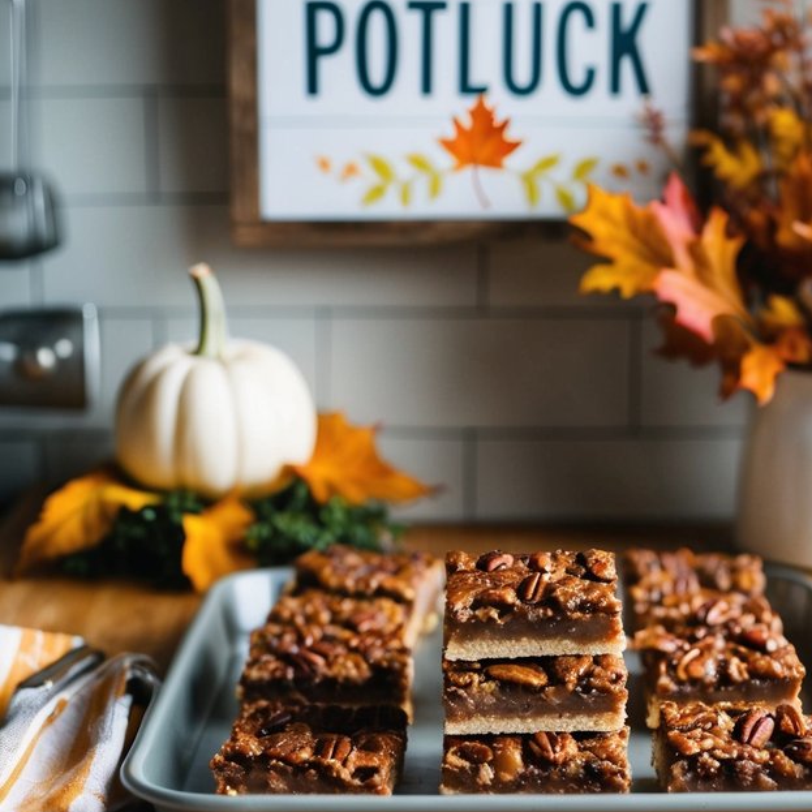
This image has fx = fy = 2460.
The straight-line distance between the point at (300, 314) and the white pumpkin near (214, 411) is 13 centimetres.
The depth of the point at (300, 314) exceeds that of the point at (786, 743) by 39 centimetres.
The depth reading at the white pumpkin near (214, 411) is 137 centimetres.
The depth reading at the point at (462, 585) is 111 centimetres.
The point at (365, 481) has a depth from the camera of 142 centimetres.
